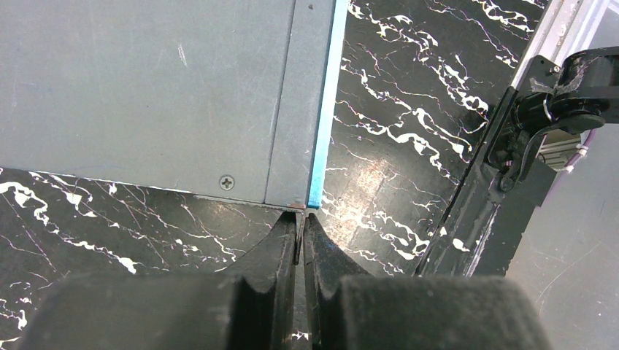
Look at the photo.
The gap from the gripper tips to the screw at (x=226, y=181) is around 4.7 centimeters.
